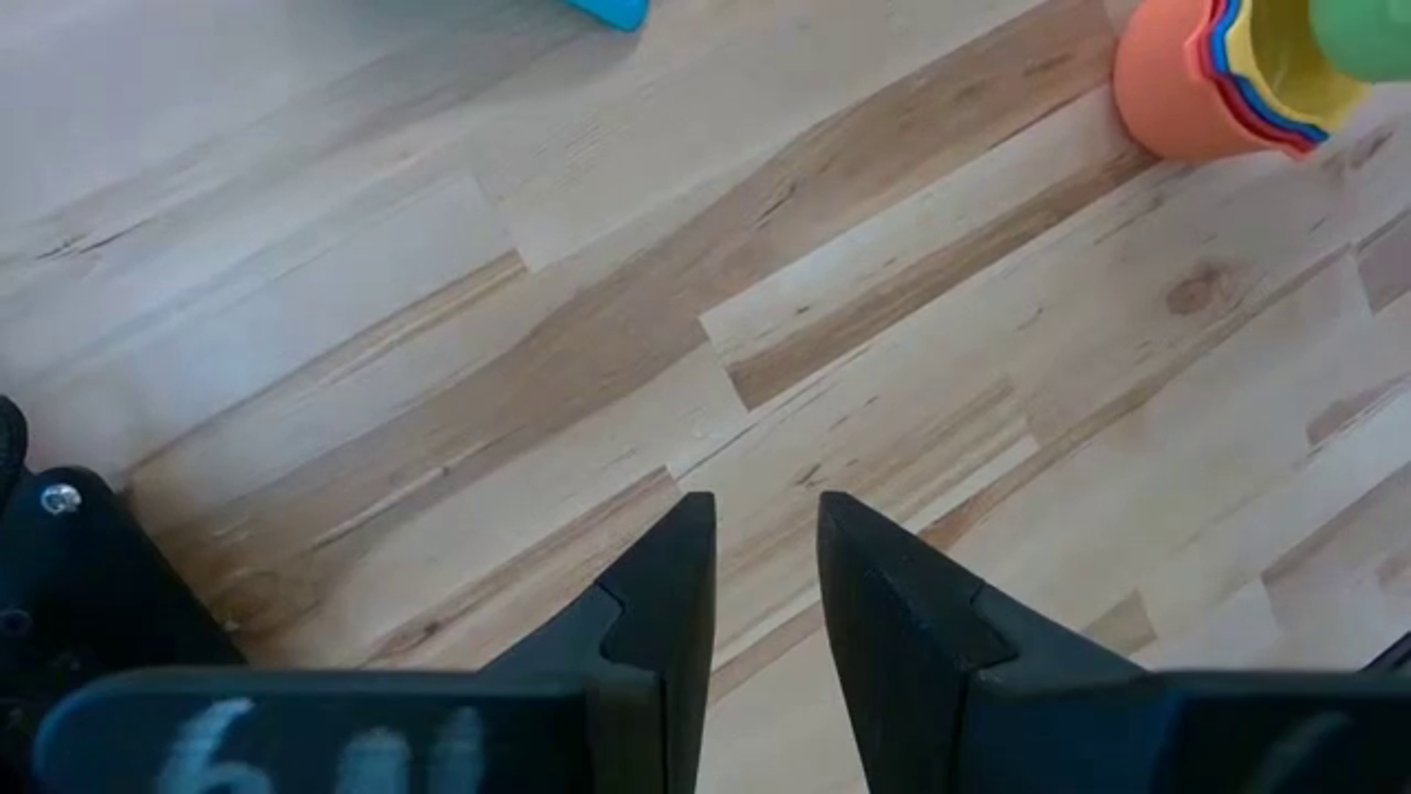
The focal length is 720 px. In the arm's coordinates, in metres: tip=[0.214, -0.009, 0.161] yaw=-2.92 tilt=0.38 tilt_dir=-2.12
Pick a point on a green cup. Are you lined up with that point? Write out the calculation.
Green cup: at (1379, 47)
Going straight down, the gripper lands at: (616, 419)
Offset right in the image: about 0.233 m
Offset up in the image: about 0.124 m
Image right, in the arm's axes = (cos(yaw), sin(yaw)) = (cos(-2.92), sin(-2.92)) = (-0.976, -0.220)
Image up, in the arm's axes = (-sin(yaw), cos(yaw)) = (0.220, -0.976)
Move = offset right * image right + offset up * image up = 0.233 * (-0.976, -0.220) + 0.124 * (0.220, -0.976) = (-0.200, -0.172) m
Goal = tip + move = (0.214, -0.009) + (-0.200, -0.172) = (0.014, -0.181) m
Distance to move = sqrt((-0.200)^2 + (-0.172)^2) = 0.264 m
Lined up (within 0.02 m)? 0.264 >= 0.02, so no
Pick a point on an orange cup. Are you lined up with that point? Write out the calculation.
Orange cup: at (1178, 120)
Going straight down, the gripper lands at: (616, 419)
Offset right in the image: about 0.228 m
Offset up in the image: about 0.122 m
Image right, in the arm's axes = (cos(yaw), sin(yaw)) = (cos(-2.92), sin(-2.92)) = (-0.976, -0.220)
Image up, in the arm's axes = (-sin(yaw), cos(yaw)) = (0.220, -0.976)
Move = offset right * image right + offset up * image up = 0.228 * (-0.976, -0.220) + 0.122 * (0.220, -0.976) = (-0.196, -0.169) m
Goal = tip + move = (0.214, -0.009) + (-0.196, -0.169) = (0.018, -0.178) m
Distance to move = sqrt((-0.196)^2 + (-0.169)^2) = 0.259 m
Lined up (within 0.02 m)? 0.259 >= 0.02, so no
